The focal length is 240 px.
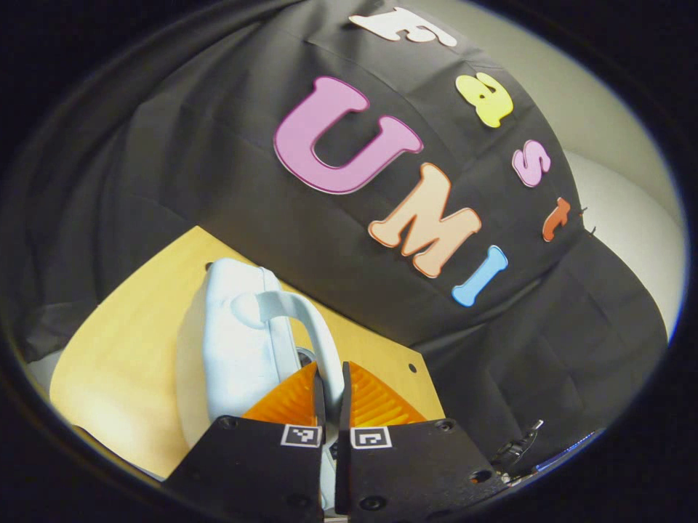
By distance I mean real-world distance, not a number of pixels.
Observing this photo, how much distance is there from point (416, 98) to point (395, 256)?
514 millimetres

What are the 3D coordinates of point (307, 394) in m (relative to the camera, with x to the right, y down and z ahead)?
(-0.020, 0.074, 0.095)

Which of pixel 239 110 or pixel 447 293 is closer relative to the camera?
pixel 239 110

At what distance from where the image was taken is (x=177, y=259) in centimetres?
47.6

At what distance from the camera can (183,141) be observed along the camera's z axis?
1.436 feet

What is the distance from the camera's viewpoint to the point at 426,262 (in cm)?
70.3

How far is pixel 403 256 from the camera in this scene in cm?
68.0

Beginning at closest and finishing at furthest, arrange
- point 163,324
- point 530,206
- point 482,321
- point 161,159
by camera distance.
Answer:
point 163,324, point 161,159, point 530,206, point 482,321

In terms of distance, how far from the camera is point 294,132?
46.0cm

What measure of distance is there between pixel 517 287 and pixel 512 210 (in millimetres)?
371

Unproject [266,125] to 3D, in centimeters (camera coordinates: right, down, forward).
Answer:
(-19.4, -37.5, 44.5)

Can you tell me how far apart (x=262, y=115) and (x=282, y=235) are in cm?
37.7

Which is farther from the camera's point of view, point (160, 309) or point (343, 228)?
point (343, 228)

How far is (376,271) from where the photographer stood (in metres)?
0.702

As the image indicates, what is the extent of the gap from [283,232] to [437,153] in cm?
48.0

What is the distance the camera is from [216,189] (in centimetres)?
53.6

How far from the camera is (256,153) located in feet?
1.597
